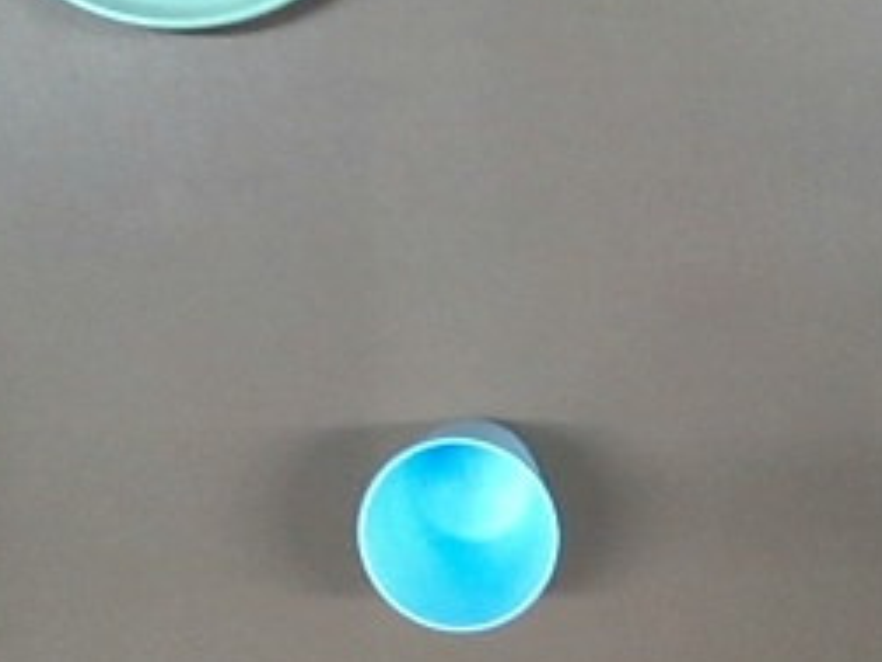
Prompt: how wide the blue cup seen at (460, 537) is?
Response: Around 0.085 metres

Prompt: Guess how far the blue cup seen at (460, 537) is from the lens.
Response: Around 0.590 metres

